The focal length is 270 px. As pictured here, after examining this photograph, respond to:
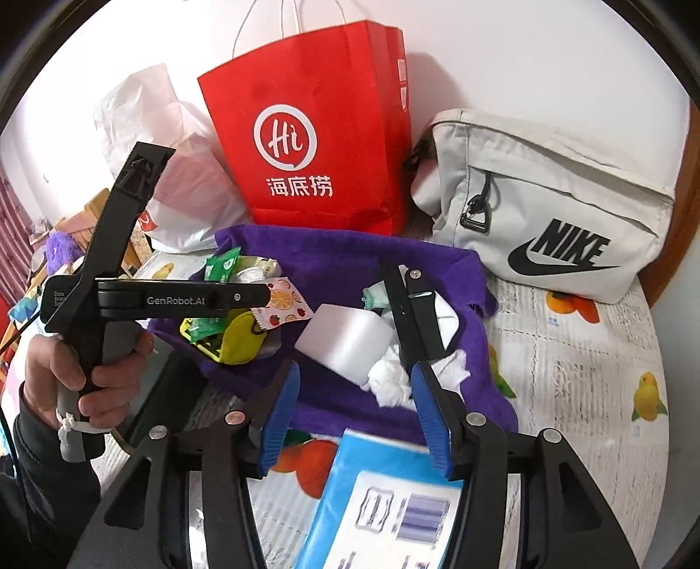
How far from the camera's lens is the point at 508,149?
7.84 inches

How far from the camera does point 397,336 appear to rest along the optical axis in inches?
8.15

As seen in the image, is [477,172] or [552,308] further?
[552,308]

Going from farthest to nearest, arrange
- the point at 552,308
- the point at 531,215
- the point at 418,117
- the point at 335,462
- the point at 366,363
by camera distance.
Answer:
the point at 418,117 → the point at 552,308 → the point at 531,215 → the point at 366,363 → the point at 335,462

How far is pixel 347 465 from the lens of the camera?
0.139 m

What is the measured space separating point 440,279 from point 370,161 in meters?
0.142

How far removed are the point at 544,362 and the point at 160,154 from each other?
358mm

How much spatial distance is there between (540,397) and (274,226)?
0.374m

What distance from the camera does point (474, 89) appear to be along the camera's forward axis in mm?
245

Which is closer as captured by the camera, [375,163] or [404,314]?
[404,314]

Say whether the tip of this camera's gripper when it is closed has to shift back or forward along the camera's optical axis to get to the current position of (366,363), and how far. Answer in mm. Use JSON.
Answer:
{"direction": "forward", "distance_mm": 56}

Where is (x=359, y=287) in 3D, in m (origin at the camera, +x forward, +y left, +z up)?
(0.303, -0.004, 0.011)

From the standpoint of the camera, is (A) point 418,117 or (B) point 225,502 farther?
(A) point 418,117

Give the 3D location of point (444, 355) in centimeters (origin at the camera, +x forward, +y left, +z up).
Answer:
(20.8, -7.2, -4.7)

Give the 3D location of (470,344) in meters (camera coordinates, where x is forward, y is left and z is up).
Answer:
(0.208, -0.096, -0.039)

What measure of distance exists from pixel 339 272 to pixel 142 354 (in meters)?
0.234

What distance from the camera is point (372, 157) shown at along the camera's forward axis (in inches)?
9.83

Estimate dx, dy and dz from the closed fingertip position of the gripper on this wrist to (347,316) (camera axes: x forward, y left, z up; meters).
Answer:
(0.072, 0.008, 0.022)

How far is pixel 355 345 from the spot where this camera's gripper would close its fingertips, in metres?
0.056

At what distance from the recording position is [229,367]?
245 millimetres

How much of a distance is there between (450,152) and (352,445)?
27.4 cm

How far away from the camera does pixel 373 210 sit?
29.8 cm

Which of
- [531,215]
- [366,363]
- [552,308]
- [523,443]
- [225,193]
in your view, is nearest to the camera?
[523,443]

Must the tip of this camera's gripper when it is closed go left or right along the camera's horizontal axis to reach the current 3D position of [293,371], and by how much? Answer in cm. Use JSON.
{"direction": "left", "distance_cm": 2.8}

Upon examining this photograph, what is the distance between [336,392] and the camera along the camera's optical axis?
22.7cm

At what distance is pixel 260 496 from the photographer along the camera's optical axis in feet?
0.572

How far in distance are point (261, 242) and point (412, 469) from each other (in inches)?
13.10
